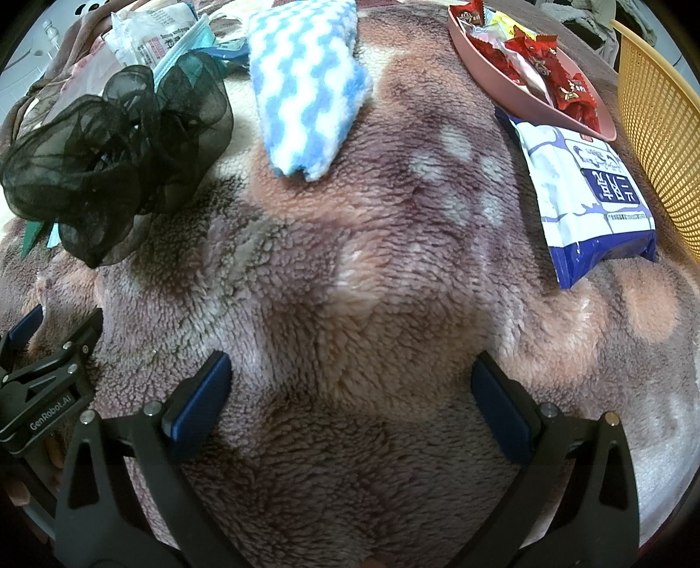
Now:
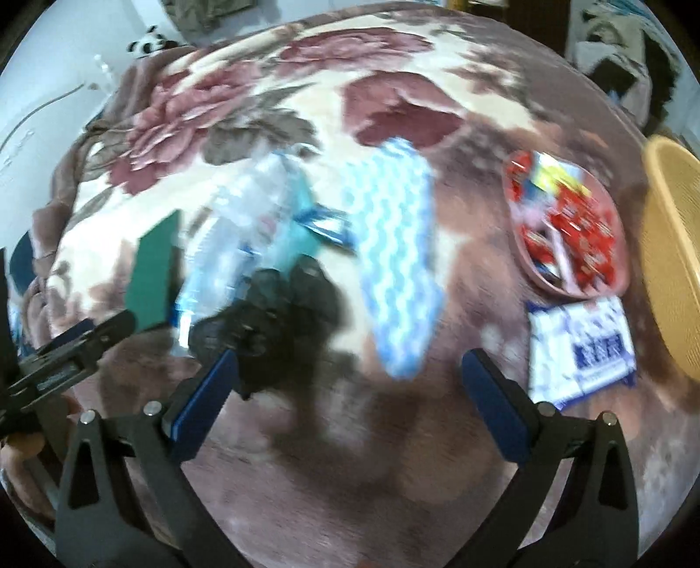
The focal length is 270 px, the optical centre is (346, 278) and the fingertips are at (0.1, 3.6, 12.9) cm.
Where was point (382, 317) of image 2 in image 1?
[270, 88]
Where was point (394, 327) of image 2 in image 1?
[290, 95]
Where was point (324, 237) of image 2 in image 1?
[218, 59]
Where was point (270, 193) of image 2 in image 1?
[166, 25]
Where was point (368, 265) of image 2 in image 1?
[260, 46]
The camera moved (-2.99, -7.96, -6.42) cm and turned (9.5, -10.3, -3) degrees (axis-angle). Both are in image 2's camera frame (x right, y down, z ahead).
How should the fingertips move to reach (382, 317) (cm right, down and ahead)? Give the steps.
In image 1: (270, 88)
Lens distortion: too large to triangulate
Depth: about 15.7 cm
Right of the camera = (x - centre x) * depth / focal length = (382 - 346) * 15.7 / 270 = 2.1 cm
Down from the camera = (y - centre y) * depth / focal length = (317 - 278) * 15.7 / 270 = 2.3 cm
Offset = (right, down, depth) - fingertips = (2.1, 2.3, 15.7) - (0.1, 3.6, 12.9) = (2.0, -1.3, 2.8) cm
If I closed now, would that point be between the fingertips? no
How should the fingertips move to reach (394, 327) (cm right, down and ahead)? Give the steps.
In image 1: (290, 95)
Lens distortion: too large to triangulate
Depth: about 15.4 cm
Right of the camera = (x - centre x) * depth / focal length = (394 - 346) * 15.4 / 270 = 2.7 cm
Down from the camera = (y - centre y) * depth / focal length = (327 - 278) * 15.4 / 270 = 2.8 cm
Offset = (right, down, depth) - fingertips = (2.7, 2.8, 15.4) - (0.1, 3.6, 12.9) = (2.6, -0.8, 2.5) cm
If I closed now, would that point be between the fingertips? no
